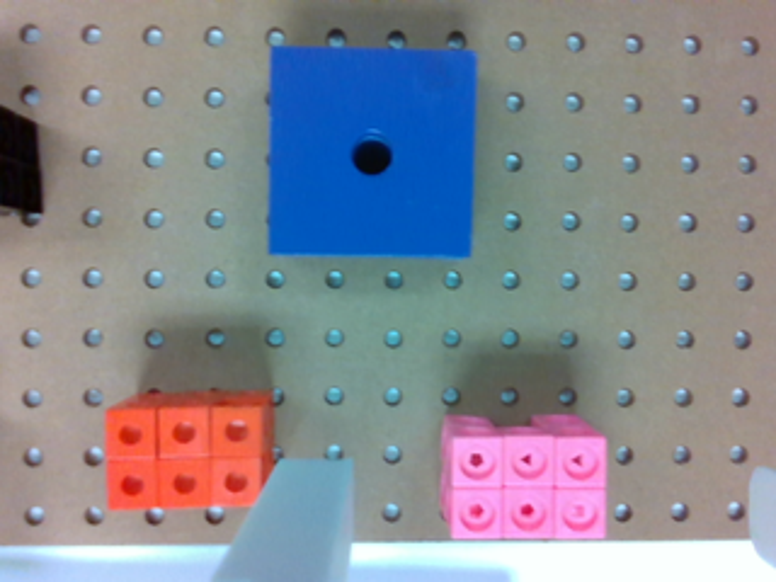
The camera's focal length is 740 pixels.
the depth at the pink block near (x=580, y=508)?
11.4in

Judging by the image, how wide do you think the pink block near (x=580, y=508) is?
0.7in

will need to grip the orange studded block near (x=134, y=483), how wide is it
0.7in

